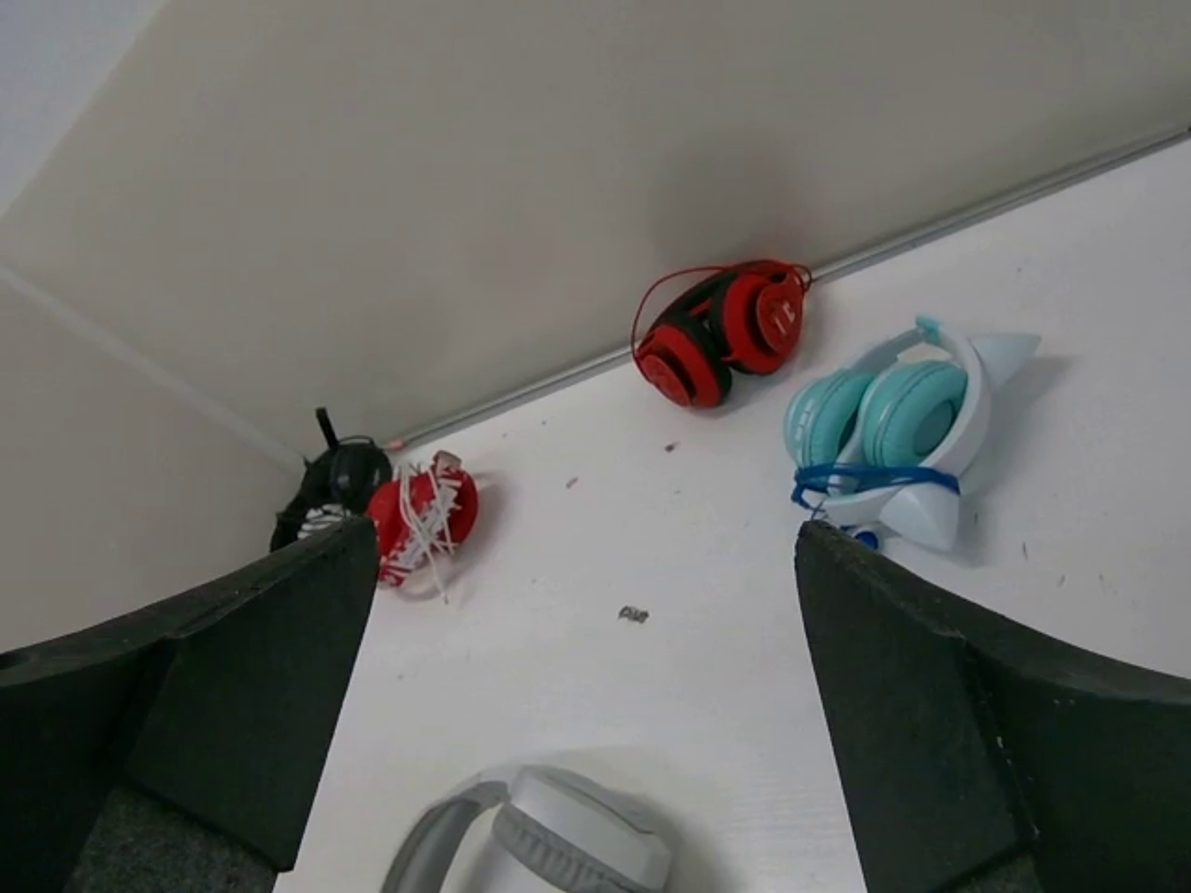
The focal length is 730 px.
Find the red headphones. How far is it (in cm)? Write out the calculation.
Location: (737, 320)
Opposite edges: (634, 344), (800, 326)
Size in pixels = sqrt((800 - 634)^2 + (344 - 326)^2) = 167 px
True size: about 15.0 cm
Distance = focal length * true size / size in pixels = 730 * 15.0 / 167 = 65.6 cm
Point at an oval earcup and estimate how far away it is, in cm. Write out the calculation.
Location: (676, 354)
Opposite edges: (650, 330), (724, 397)
Size in pixels = sqrt((724 - 650)^2 + (397 - 330)^2) = 100 px
True size: about 9.0 cm
Distance = focal length * true size / size in pixels = 730 * 9.0 / 100 = 65.7 cm
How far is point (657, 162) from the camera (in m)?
0.67
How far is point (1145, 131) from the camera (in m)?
0.60
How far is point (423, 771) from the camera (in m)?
0.61
